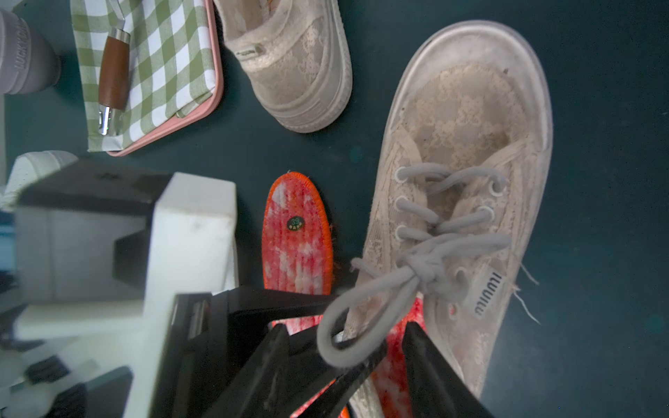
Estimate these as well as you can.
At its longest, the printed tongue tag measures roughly 1 inch.
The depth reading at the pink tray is 11 inches.
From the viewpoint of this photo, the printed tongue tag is 5 inches away.
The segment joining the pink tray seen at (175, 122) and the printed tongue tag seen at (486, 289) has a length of 13 inches.
